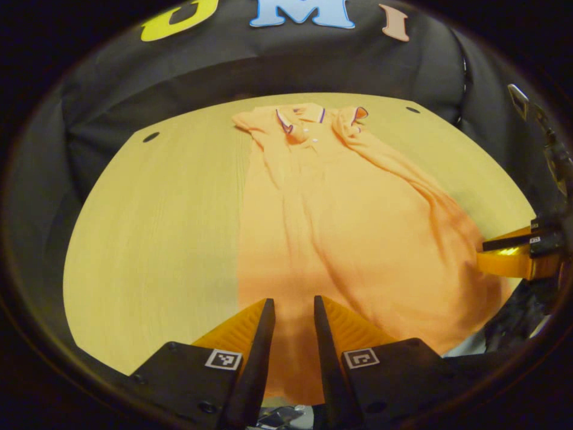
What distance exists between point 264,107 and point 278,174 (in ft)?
0.894

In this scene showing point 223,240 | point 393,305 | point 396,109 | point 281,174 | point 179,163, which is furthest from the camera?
point 396,109

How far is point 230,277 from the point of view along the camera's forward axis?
6.94 inches

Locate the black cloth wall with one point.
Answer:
(269, 63)

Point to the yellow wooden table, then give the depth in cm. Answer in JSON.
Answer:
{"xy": [148, 226], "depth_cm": 22.1}

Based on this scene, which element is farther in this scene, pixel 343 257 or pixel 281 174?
pixel 281 174

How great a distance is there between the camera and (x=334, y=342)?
0.078 metres

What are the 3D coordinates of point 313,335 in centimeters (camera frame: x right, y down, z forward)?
(2.3, 11.8, 13.5)

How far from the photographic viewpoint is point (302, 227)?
0.673 feet

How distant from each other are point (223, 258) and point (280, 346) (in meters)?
0.115

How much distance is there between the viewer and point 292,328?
0.461 ft

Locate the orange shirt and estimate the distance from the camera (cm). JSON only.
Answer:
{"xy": [342, 226], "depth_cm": 20.1}

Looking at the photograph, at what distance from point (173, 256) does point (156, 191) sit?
0.150 meters

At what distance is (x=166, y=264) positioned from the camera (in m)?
0.186

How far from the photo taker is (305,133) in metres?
0.316

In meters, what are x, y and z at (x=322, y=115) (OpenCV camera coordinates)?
(0.080, -0.258, 0.379)

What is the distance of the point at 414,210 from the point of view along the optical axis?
20.7 cm

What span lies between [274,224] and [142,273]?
181 millimetres

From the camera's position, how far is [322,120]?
14.41 inches

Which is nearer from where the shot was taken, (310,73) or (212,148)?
(212,148)
